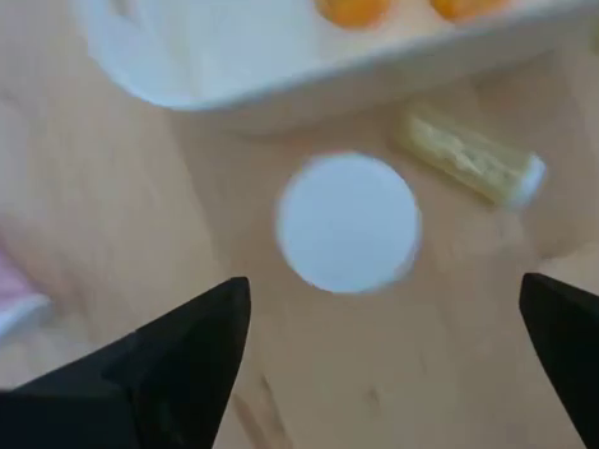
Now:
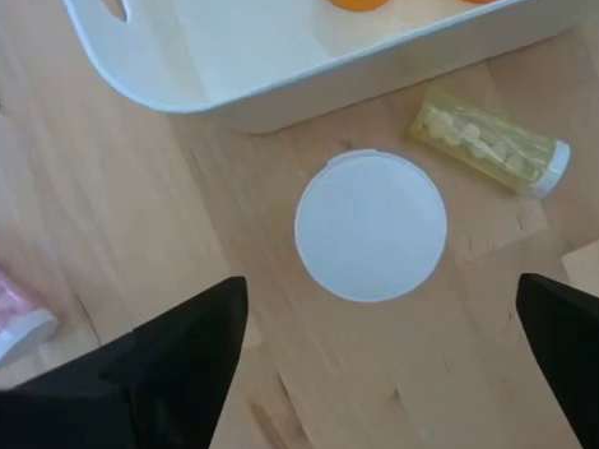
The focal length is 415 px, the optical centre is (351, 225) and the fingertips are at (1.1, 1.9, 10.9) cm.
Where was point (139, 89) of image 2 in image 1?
[142, 84]
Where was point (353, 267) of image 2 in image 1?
[330, 258]
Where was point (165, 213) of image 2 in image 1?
[159, 208]
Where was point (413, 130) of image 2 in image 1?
[401, 142]
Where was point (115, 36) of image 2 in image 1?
[119, 33]
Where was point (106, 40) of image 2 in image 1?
[109, 36]
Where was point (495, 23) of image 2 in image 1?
[479, 44]
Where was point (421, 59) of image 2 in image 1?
[408, 74]
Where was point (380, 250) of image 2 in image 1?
[356, 244]
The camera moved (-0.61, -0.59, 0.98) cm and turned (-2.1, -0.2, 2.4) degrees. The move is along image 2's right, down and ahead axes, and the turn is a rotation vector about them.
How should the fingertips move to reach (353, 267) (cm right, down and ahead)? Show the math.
Same point in image 1: (330, 258)
Lens distortion: small
Without the rotation = (330, 258) rotated by (2.1, 0.2, -2.4) degrees = (333, 244)
Disparity in y = 244 - 267 = -23 px
Pixels from centre = 244 - 225 = 19 px
Depth = (focal length × move down - pixels from centre × move ahead) / disparity = (415 × (-0.59) - 19 × 0.98) / (-23) = (-244.85 - 18.62) / (-23) = -263.47 / (-23) = 11.5 cm
Right of the camera = (x - centre x) × depth / focal length = (353 - 351) × 11.5 / 415 = 0.1 cm
Down from the camera = (y - centre y) × depth / focal length = (267 - 225) × 11.5 / 415 = 1.2 cm
Offset = (right, down, depth) - fingertips = (0.1, 1.2, 11.5) - (1.1, 1.9, 10.9) = (-1.0, -0.7, 0.6) cm
Between the fingers? maybe
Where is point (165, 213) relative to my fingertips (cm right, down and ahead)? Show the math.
Same point in image 1: (159, 208)
Lens distortion: small
Without the rotation = (159, 208) rotated by (2.1, 0.2, -2.4) degrees = (160, 201)
Disparity in y = 201 - 213 = -12 px
Pixels from centre = 201 - 225 = -24 px
Depth = (focal length × move down - pixels from centre × move ahead) / disparity = (415 × (-0.59) - (-24) × 0.98) / (-12) = (-244.85 - (-23.52)) / (-12) = -221.33 / (-12) = 18.4 cm
Right of the camera = (x - centre x) × depth / focal length = (165 - 351) × 18.4 / 415 = -8.2 cm
Down from the camera = (y - centre y) × depth / focal length = (213 - 225) × 18.4 / 415 = -0.5 cm
Offset = (right, down, depth) - fingertips = (-8.2, -0.5, 18.4) - (1.1, 1.9, 10.9) = (-9.3, -2.4, 7.5) cm
Between the fingers? no
